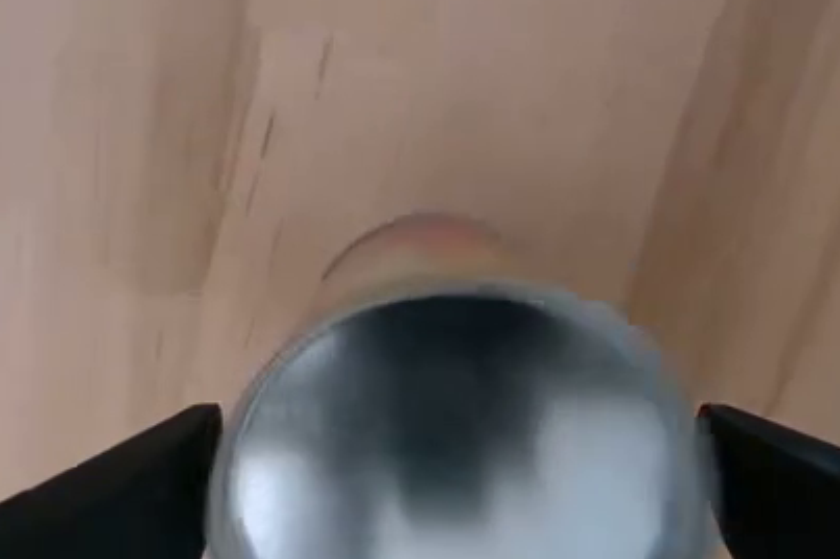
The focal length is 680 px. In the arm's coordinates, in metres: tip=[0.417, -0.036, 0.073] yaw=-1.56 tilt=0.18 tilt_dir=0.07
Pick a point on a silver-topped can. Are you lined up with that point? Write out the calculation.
Silver-topped can: pixel (453, 480)
Going straight down, the gripper lands at: (473, 429)
Offset right in the picture ~ -0.005 m
Offset up in the picture ~ 0.002 m
Picture right, in the arm's axes = (cos(yaw), sin(yaw)) = (cos(-1.56), sin(-1.56)) = (0.011, -1.000)
Picture up, in the arm's axes = (-sin(yaw), cos(yaw)) = (1.000, 0.011)
Move = offset right * picture right + offset up * picture up = -0.005 * (0.011, -1.000) + 0.002 * (1.000, 0.011) = (0.002, 0.005) m
Target = tip + move = (0.417, -0.036) + (0.002, 0.005) = (0.419, -0.031) m
Length of the move = sqrt(0.002**2 + 0.005**2) = 0.005 m
Lined up (within 0.02 m)? 0.005 < 0.02, so yes
